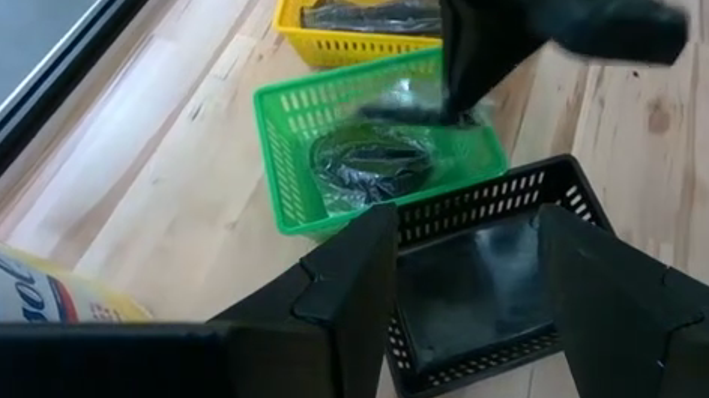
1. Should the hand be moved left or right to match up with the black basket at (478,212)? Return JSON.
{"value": "right"}
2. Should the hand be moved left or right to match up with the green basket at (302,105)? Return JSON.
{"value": "left"}
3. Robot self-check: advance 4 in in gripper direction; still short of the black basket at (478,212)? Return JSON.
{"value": true}
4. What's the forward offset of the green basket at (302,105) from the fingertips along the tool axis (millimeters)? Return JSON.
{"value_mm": 252}
